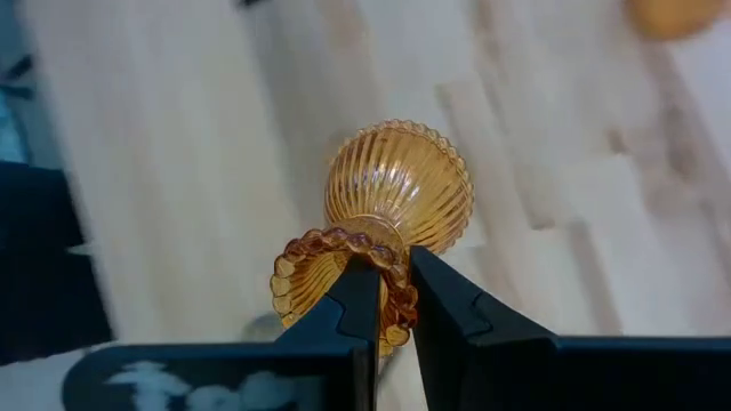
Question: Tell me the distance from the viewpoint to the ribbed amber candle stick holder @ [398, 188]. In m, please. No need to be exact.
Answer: 0.13 m

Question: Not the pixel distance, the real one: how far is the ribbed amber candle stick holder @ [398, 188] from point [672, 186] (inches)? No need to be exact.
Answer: 11 in

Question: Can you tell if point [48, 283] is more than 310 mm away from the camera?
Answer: yep

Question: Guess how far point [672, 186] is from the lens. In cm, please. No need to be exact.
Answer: 30 cm

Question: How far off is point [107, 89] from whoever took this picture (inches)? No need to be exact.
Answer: 12 in

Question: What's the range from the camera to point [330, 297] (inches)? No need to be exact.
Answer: 3 in

